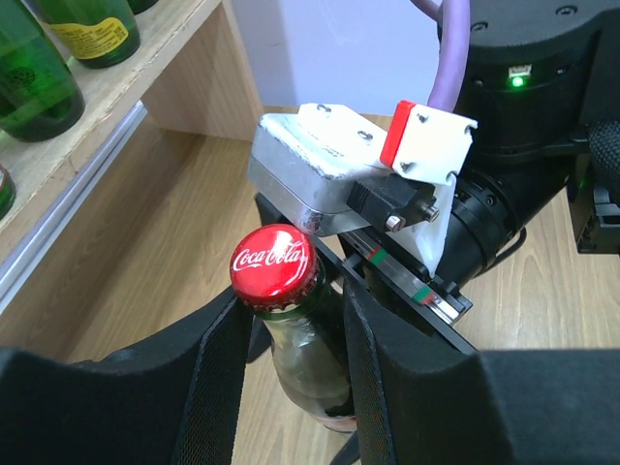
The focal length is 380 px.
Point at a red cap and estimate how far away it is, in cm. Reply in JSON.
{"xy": [274, 262], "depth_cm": 11.1}
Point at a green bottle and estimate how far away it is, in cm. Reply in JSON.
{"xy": [98, 29], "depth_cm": 29.1}
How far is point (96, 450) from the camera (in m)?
0.05
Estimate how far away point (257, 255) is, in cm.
11.3
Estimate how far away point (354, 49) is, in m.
0.54
